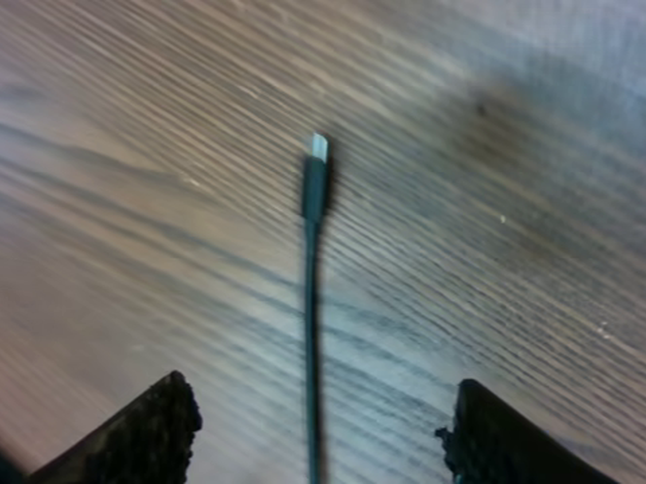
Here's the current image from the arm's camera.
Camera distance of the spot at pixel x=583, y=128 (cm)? About 11.6 centimeters.
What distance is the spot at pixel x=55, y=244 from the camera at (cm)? About 20.0 centimeters.
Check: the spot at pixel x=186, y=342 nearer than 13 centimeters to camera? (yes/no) No.
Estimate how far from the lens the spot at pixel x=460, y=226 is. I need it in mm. About 134 millimeters.
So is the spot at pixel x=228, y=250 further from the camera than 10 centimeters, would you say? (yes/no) Yes.
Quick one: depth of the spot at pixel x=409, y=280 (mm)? About 143 millimeters.
